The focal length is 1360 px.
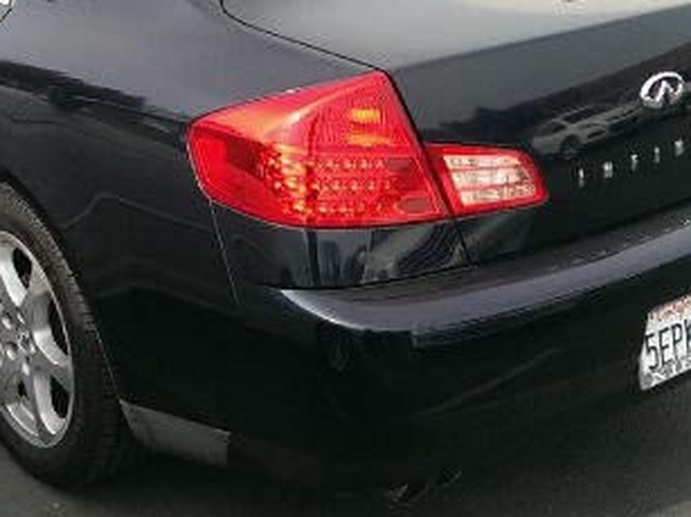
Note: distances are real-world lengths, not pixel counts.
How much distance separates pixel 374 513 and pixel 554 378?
69 centimetres

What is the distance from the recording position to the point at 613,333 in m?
2.64

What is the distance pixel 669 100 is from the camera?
9.06 ft

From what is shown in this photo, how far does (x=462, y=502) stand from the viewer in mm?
3115

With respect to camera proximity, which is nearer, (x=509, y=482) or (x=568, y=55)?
(x=568, y=55)

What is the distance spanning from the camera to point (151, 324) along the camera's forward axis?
8.70 ft

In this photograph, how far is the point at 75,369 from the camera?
2.89 meters

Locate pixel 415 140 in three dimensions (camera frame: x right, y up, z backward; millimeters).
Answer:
(125, 213, -2458)

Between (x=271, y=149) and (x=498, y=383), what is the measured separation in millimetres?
593

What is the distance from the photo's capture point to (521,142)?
100 inches

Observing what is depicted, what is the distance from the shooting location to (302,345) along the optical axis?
243 centimetres

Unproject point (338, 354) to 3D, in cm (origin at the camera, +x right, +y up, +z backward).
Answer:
(-1, -17, -241)

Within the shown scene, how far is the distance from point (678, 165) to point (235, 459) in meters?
1.07

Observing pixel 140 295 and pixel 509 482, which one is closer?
pixel 140 295

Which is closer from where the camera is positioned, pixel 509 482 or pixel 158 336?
pixel 158 336

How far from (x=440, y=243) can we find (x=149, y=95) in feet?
2.07

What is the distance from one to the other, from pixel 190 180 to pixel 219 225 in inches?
4.3

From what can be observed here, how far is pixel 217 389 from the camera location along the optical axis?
2600 mm

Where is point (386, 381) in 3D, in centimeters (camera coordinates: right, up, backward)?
(7, -21, -242)

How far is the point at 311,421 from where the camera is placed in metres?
2.49

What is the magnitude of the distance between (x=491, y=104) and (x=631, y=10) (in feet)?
1.57
